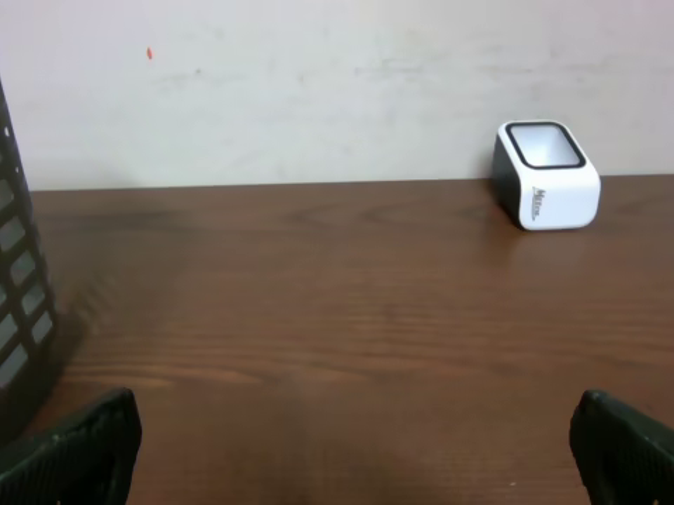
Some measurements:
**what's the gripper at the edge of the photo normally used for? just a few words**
grabbing and holding things

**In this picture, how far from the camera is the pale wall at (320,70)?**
53.9 cm

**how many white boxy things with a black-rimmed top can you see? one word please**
one

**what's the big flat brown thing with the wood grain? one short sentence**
it's a wooden tabletop.

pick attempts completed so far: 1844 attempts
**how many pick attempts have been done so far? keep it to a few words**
1844 attempts

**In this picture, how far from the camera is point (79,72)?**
53.8 cm

